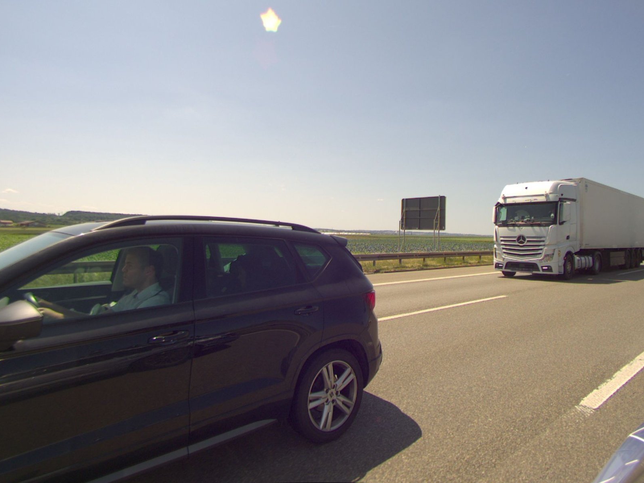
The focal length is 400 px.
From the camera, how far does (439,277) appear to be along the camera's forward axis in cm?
1505

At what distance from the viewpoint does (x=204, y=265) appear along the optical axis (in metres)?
2.44

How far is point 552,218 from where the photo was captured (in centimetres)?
1505

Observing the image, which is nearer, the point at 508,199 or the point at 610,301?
the point at 610,301

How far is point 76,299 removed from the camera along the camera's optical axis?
2.40 m

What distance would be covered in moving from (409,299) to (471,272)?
9.22 meters

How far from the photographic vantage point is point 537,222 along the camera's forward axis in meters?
15.3

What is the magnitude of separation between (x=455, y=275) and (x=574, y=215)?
4.79 m

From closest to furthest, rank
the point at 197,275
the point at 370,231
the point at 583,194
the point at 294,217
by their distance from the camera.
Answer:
the point at 197,275
the point at 294,217
the point at 370,231
the point at 583,194

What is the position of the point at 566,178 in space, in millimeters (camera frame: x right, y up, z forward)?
(10411, 2583, 16981)

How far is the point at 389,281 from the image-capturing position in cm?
1347

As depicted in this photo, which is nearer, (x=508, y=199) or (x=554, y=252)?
(x=554, y=252)

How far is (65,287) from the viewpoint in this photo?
2.87m

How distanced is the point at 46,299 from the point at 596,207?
20.0m

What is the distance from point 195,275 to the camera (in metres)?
2.38

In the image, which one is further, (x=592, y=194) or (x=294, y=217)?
(x=592, y=194)

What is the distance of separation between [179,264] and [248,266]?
54cm

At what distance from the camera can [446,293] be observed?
423 inches

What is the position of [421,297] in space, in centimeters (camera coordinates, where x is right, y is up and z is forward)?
(253, -136, 1016)

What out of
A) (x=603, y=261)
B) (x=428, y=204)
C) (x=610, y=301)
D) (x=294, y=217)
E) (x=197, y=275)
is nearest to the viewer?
(x=197, y=275)

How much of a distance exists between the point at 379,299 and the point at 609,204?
49.9 ft

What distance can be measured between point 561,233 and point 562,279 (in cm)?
169

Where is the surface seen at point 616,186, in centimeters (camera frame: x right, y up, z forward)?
(1413, 256, 1921)
